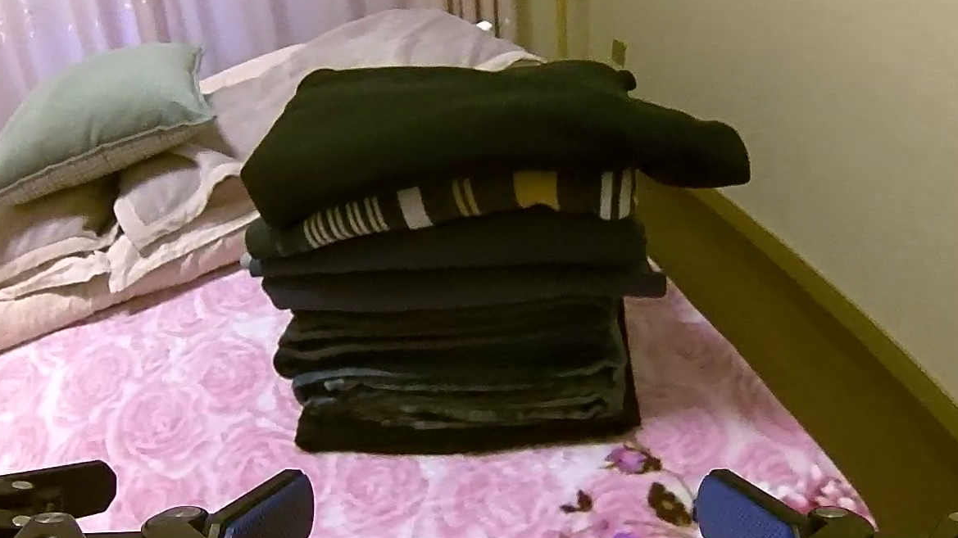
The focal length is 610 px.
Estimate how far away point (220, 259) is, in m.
0.830
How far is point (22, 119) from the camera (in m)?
0.694
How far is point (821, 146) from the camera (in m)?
1.373
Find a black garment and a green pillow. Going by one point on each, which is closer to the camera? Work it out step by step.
Black garment: at (512, 239), depth ≈ 47.2 cm
Green pillow: at (125, 106), depth ≈ 71.5 cm
Compare the depths: 47.2 < 71.5
Closer: black garment
